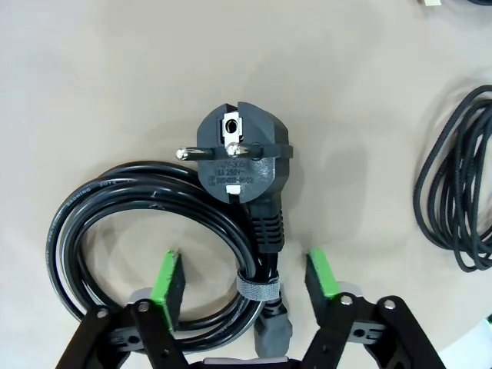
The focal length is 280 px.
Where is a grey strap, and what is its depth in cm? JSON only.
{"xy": [257, 290], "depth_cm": 13.2}
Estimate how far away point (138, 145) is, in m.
0.128
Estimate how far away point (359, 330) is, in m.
0.095
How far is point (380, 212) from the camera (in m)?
0.151
